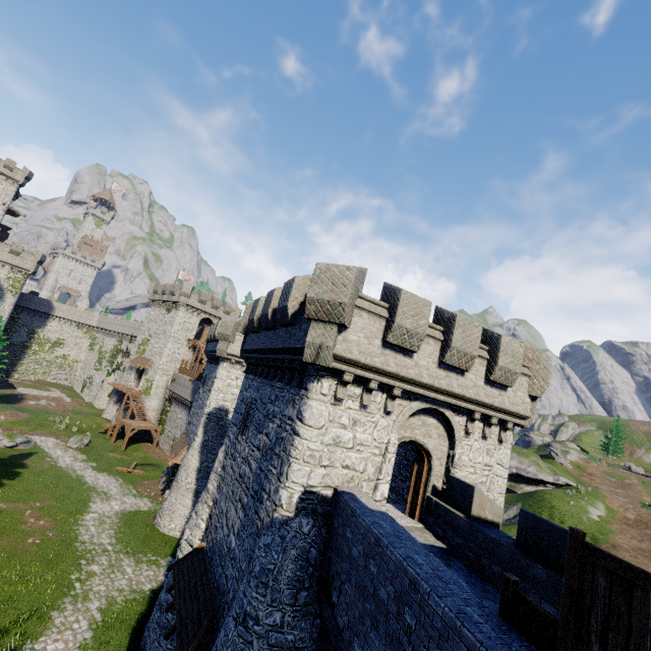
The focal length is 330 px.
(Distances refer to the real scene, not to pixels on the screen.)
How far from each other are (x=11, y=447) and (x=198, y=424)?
859 inches

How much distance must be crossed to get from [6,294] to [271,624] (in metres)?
68.8

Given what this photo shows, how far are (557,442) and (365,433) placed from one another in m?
73.9

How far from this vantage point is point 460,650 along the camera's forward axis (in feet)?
14.9

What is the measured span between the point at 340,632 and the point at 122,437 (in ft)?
154

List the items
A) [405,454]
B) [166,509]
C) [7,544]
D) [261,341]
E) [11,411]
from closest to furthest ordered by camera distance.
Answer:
[261,341] < [405,454] < [7,544] < [166,509] < [11,411]

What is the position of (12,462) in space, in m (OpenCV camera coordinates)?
(-27.99, 12.24, 29.12)

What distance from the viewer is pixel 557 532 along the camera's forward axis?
7762 millimetres

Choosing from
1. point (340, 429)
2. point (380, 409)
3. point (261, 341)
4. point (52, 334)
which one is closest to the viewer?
point (340, 429)

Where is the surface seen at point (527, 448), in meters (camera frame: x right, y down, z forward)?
(44.74, 27.16, 72.12)

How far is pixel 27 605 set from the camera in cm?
1553

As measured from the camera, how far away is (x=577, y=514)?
38969 millimetres

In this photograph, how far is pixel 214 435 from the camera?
27.2 metres

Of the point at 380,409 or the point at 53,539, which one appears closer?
the point at 380,409

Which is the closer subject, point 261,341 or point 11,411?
point 261,341

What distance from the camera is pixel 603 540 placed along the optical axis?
34781mm

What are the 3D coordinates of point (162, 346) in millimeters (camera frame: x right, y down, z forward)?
(-24655, 3149, 49156)

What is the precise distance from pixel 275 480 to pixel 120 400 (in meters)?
51.6

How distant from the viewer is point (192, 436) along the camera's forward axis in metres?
28.4

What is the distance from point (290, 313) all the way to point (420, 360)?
4.93 m

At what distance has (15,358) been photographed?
60625 millimetres

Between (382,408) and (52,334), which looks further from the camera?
(52,334)

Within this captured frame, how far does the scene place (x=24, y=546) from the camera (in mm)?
19422
